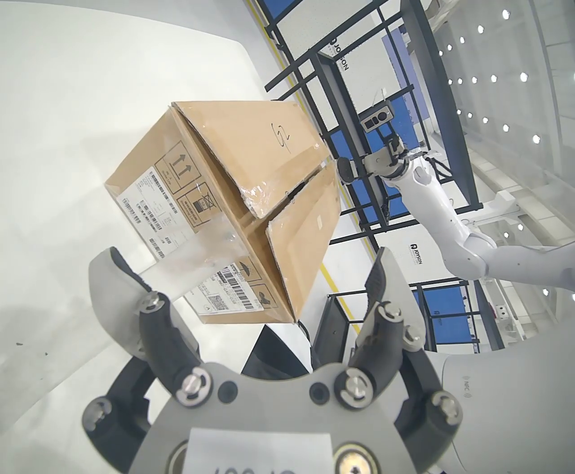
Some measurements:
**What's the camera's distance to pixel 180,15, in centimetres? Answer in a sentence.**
Looking through the camera, pixel 180,15 is about 137.7cm away.

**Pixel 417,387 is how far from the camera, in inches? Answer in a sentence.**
The distance from the camera to pixel 417,387 is 2.8in.

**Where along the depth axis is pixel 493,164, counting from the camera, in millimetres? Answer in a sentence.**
Pixel 493,164 appears at a camera distance of 4547mm.

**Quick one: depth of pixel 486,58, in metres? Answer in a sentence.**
The distance from the camera to pixel 486,58 is 3.691m.

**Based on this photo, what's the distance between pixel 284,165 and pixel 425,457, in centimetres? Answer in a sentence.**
The actual distance between pixel 284,165 and pixel 425,457 is close to 26.5cm.

